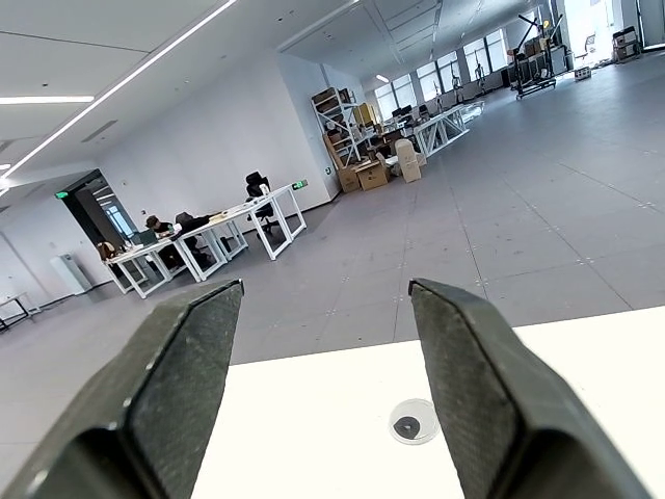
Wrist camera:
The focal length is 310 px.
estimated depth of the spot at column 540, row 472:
0.054 meters.
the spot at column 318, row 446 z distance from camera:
0.360 meters.
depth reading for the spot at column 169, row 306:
0.069 meters.
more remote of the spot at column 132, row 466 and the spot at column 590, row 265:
The spot at column 590, row 265.
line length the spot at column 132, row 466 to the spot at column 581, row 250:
2.064 meters.
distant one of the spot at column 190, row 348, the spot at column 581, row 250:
The spot at column 581, row 250.
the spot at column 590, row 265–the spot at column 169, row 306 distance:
1.923 meters.
